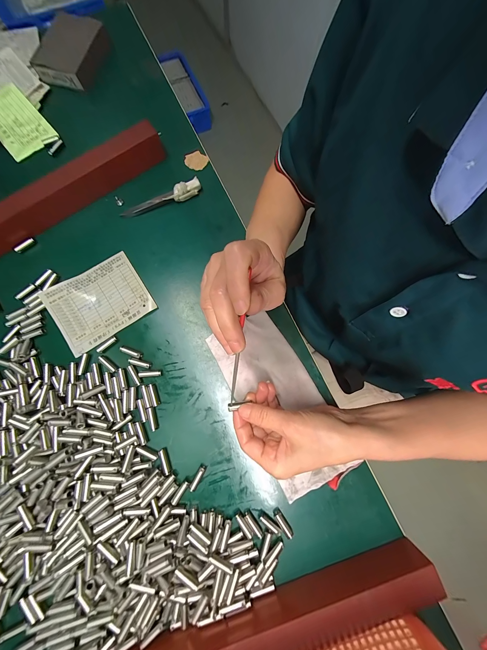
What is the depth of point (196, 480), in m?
0.250
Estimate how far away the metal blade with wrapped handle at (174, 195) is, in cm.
30.9
